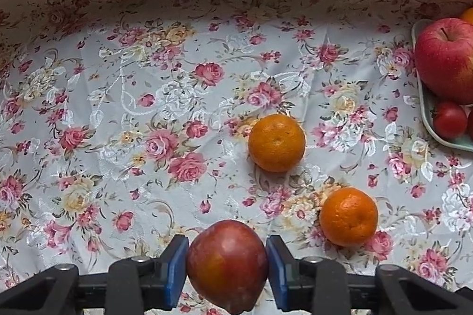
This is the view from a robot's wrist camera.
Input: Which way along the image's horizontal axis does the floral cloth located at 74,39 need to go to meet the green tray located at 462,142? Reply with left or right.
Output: right
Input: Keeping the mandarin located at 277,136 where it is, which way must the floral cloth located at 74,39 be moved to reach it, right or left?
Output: right
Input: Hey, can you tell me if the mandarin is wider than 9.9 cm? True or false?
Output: false
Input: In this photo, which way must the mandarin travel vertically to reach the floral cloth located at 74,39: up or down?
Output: up
